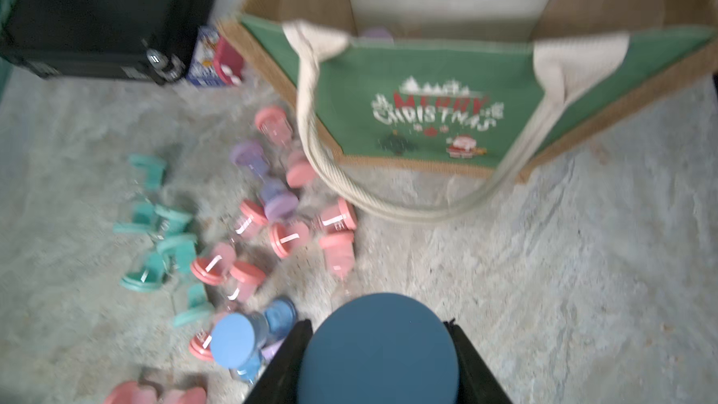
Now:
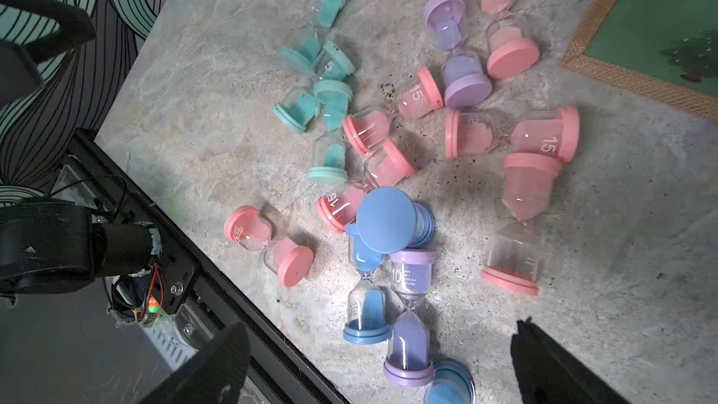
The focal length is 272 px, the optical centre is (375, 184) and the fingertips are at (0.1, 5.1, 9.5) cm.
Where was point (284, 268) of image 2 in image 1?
out of view
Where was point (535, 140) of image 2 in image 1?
[330, 224]
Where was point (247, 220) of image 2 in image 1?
[125, 398]
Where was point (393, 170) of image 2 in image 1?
[247, 284]
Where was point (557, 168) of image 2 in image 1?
[350, 235]
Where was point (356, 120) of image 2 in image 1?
[203, 260]
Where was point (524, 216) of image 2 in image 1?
[344, 275]
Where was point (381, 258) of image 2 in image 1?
[259, 360]
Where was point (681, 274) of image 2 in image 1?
[439, 264]
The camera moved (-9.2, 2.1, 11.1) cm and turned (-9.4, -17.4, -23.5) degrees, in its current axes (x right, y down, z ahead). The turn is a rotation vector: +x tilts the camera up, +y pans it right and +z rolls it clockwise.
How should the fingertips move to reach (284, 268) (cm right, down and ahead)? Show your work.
Match in image 1: out of view, so can't triangulate
Estimated depth ≈ 27.7 cm
Right of the camera ≈ -9.3 cm
Down from the camera ≈ 8.0 cm
From the fingertips = (right, down, depth) - fingertips = (-9.3, 8.0, 27.7) - (0.1, 5.1, 9.5) = (-9.4, 2.9, 18.2) cm
Is that point where the fingertips would close? no
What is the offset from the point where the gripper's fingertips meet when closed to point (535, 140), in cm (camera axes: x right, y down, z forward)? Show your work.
Match in image 1: (330, 224)
Lens distortion: small
Without the rotation = (330, 224) rotated by (9.4, 17.4, 23.5) degrees = (408, 176)
Parallax in x = 408 - 535 = -127 px
Pixels from centre = 408 - 375 = 33 px
Depth = (focal length · move right - pixels from centre · move ahead) / parallax = (272 · (-9.2) - 33 · 11.1) / (-127) = (-2502.4 - 366.3) / (-127) = -2868.7 / (-127) = 22.6 cm
Right of the camera ≈ 13.3 cm
Down from the camera ≈ -3.4 cm
From the fingertips = (right, down, depth) - fingertips = (13.3, -3.4, 22.6) - (0.1, 5.1, 9.5) = (13.2, -8.5, 13.1) cm
Is that point where the fingertips would close? no
